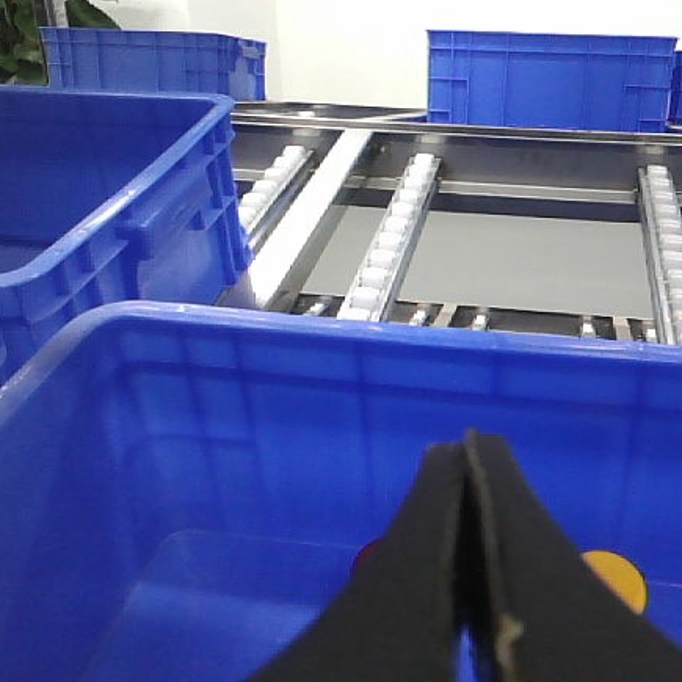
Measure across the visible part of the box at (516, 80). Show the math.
Real size ≈ 41.8 cm
Edge pixels: (430, 78), (670, 85)
Apparent size = √((670 − 430)² + (85 − 78)²) = 240 px
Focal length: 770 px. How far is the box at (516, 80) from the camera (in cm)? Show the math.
Distance = focal length × real size / apparent size = 770 × 41.8 / 240 = 134.1 cm
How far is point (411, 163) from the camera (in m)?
1.021
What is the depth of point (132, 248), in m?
0.525
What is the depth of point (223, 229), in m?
0.686
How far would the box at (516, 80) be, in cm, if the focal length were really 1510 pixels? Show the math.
Distance = focal length × real size / apparent size = 1510 × 41.8 / 240 = 263.0 cm
